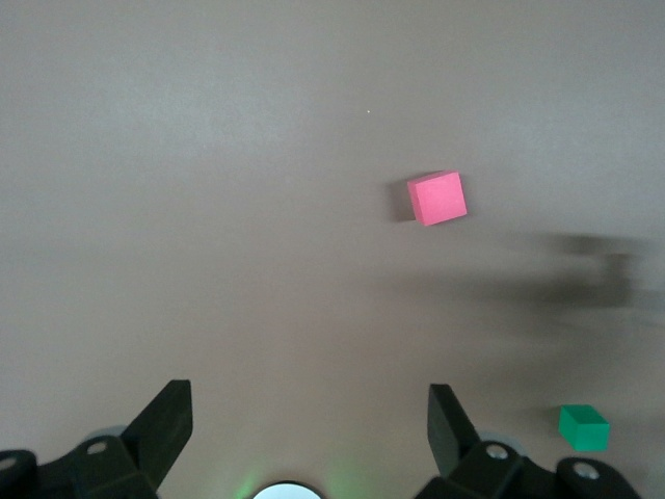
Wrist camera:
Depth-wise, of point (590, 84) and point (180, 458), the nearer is point (590, 84).
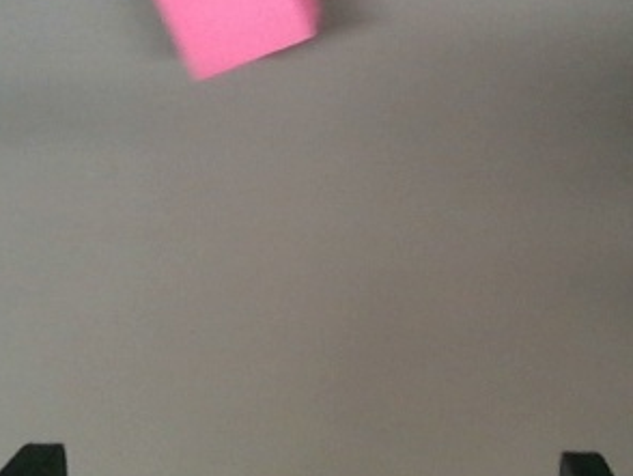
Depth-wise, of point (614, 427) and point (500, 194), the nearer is point (500, 194).
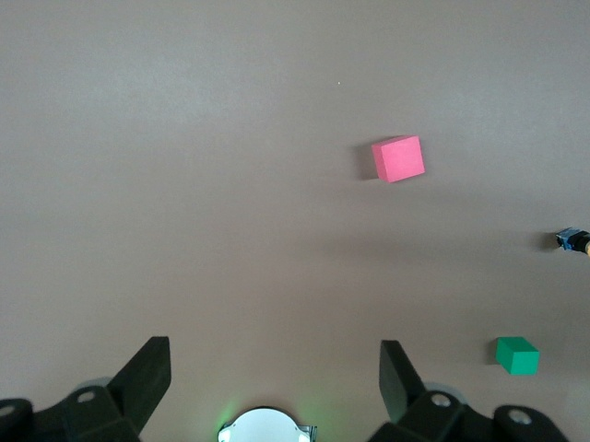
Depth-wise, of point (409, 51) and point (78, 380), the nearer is point (409, 51).
